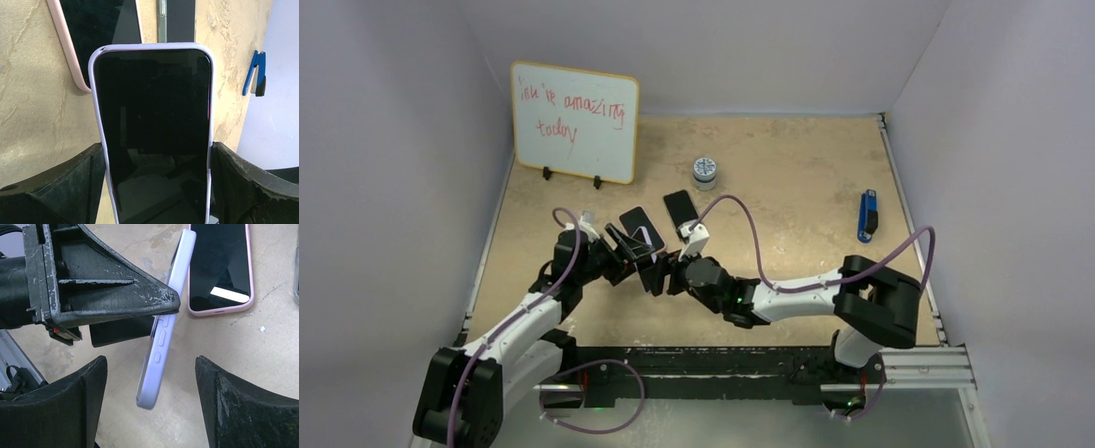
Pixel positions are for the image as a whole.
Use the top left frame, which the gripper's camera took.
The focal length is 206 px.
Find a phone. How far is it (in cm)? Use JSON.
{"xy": [151, 128], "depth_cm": 13.0}
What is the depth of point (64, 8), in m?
0.132
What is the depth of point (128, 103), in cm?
12.3
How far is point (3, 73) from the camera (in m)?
0.122
